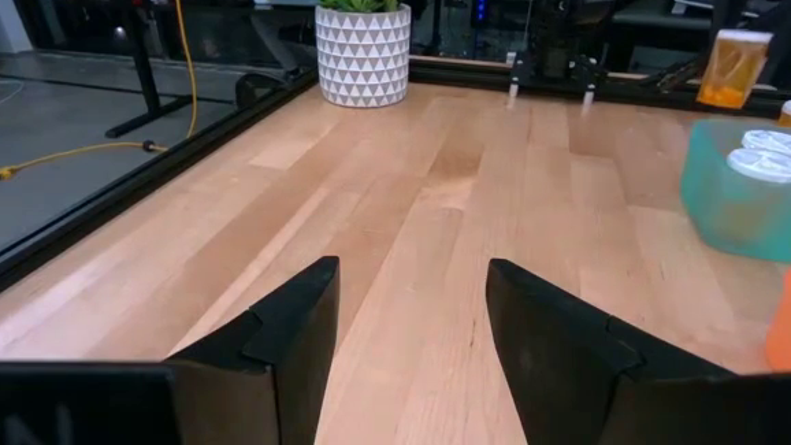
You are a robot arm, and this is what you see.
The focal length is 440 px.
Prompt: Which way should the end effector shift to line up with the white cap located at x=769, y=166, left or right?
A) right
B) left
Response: A

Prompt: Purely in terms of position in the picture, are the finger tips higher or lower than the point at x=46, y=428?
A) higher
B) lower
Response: A

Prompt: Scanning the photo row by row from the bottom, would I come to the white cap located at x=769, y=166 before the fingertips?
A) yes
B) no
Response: B

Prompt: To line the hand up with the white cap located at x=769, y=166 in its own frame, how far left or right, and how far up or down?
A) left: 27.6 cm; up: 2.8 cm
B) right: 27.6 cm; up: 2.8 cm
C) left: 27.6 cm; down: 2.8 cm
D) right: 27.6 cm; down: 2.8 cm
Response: D

